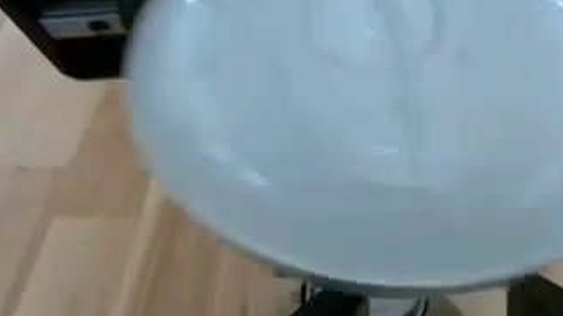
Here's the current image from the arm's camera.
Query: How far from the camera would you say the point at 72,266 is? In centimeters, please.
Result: 28.6 centimeters.
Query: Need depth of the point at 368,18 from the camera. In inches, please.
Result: 3.5 inches.
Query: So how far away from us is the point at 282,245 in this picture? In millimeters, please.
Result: 78 millimeters.
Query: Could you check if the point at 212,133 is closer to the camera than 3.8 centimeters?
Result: No.
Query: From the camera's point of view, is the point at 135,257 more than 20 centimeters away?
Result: Yes.
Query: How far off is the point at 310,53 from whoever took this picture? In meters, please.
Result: 0.087 meters.
